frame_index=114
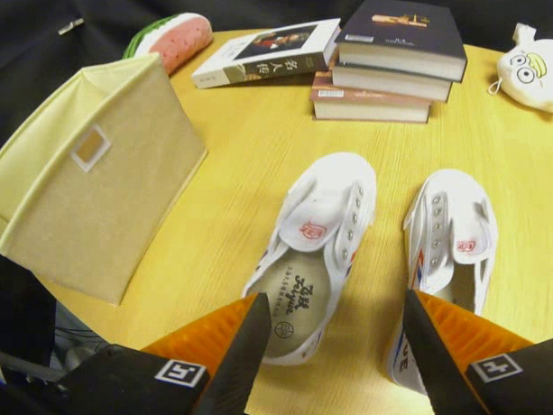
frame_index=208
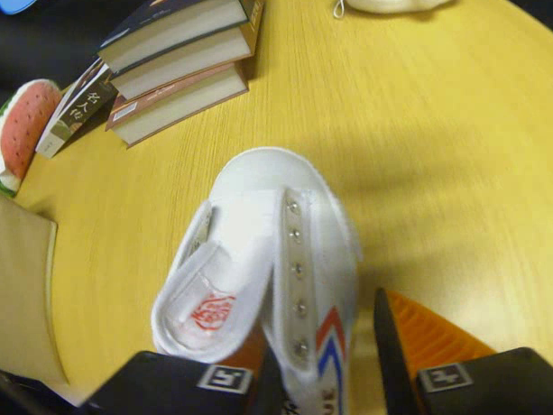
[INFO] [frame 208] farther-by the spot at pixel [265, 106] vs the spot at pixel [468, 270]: 0.12 meters
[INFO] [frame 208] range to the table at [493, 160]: 0.17 meters
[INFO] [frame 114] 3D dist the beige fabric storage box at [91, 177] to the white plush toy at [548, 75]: 0.62 meters
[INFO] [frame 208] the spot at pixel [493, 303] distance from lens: 0.13 meters
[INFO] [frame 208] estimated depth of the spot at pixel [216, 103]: 0.29 meters
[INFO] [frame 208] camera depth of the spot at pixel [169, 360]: 0.08 meters
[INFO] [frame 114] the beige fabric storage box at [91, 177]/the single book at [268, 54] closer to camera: The beige fabric storage box
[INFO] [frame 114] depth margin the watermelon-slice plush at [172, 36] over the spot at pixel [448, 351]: 0.43 meters
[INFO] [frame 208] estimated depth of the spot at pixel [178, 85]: 0.27 meters
